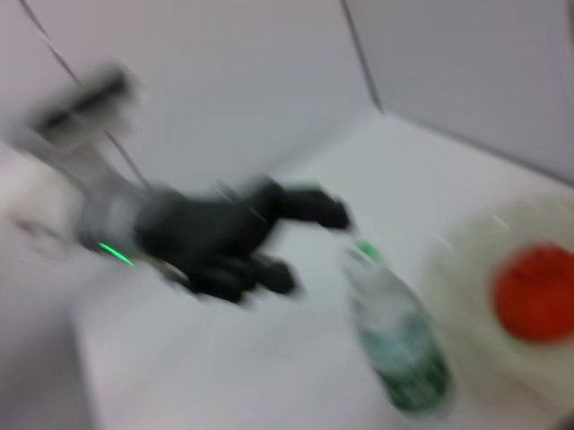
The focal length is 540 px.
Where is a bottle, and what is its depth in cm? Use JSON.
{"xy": [399, 354], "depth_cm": 41.6}
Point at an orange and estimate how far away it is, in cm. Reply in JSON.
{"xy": [537, 290], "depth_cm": 47.1}
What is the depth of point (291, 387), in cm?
57.5
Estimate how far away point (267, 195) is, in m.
0.384
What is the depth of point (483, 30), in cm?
61.7
